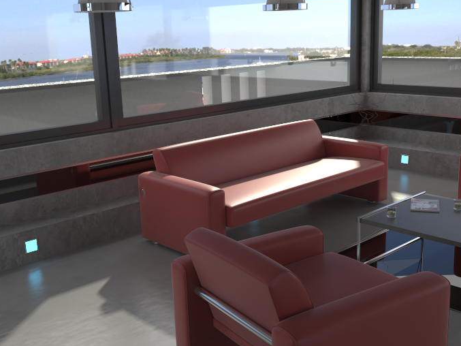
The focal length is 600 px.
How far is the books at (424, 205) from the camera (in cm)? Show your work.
Edges: (410, 204), (439, 205)
True size ≈ 24.2 cm
Size in the image = sqrt((439 - 410)^2 + (205 - 204)^2) = 29 px
Depth = focal length * true size / size in the image = 600 * 24.2 / 29 = 500.7 cm
